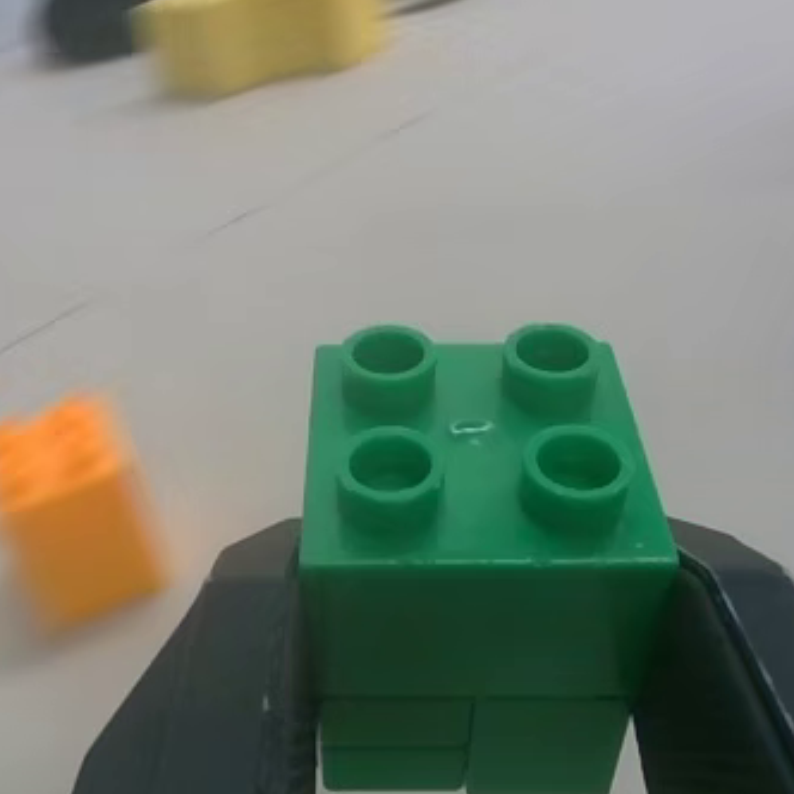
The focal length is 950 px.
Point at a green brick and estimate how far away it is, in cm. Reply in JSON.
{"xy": [484, 546], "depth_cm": 7.5}
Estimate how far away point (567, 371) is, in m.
0.083
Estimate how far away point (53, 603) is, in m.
0.203
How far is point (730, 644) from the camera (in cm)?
6.7
